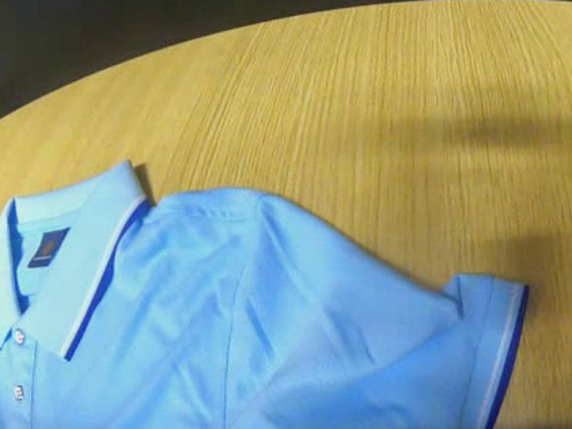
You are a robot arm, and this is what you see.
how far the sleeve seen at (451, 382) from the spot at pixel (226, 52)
roughly 29.1 centimetres
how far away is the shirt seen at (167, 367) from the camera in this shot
roughly 18.8 centimetres
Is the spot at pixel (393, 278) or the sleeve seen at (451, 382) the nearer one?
the sleeve seen at (451, 382)
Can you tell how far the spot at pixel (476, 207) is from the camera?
roughly 17.1 centimetres
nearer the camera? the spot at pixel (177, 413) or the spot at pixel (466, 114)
the spot at pixel (177, 413)
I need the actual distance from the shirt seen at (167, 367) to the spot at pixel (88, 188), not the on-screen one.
roughly 14.9 centimetres
